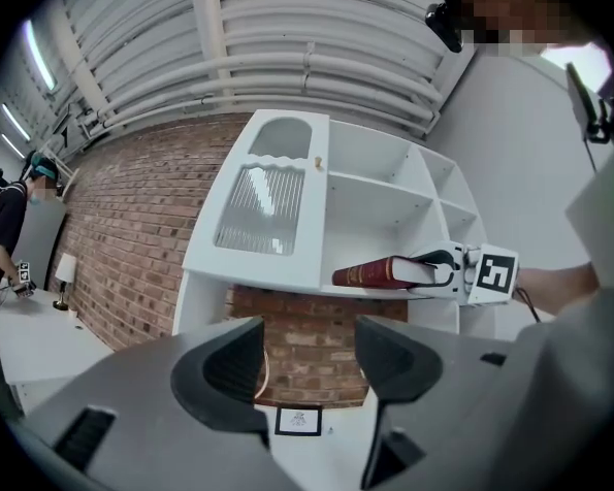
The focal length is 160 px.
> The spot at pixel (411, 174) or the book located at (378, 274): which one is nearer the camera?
The book located at (378, 274).
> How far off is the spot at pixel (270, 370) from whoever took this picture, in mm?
495 mm.
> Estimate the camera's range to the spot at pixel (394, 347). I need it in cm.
5.6 cm.
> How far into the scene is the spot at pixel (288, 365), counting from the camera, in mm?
508 mm.
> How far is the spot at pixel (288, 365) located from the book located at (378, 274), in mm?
514 mm.
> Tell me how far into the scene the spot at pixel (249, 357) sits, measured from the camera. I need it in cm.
7.1 cm.
